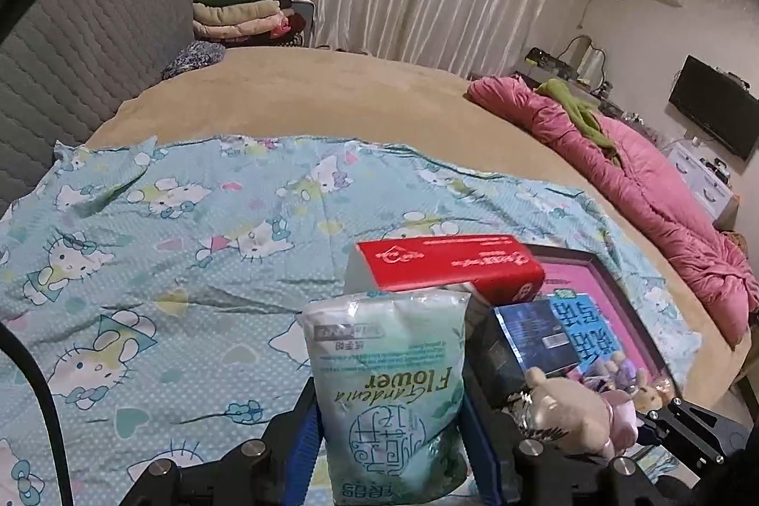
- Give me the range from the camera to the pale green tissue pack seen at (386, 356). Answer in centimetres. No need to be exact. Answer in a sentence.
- The pale green tissue pack seen at (386, 356) is at a depth of 10 cm.
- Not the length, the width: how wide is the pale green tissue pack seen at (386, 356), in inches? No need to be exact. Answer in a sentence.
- To fit around the pale green tissue pack seen at (386, 356), the fingers should spread 2 in.
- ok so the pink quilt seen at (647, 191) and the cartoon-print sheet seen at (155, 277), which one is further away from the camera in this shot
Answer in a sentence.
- Of the two, the pink quilt seen at (647, 191) and the cartoon-print sheet seen at (155, 277), the farther is the pink quilt.
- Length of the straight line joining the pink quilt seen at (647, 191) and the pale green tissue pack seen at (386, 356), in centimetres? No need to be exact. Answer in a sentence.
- The estimated distance from the pale green tissue pack seen at (386, 356) to the pink quilt seen at (647, 191) is 110 cm.
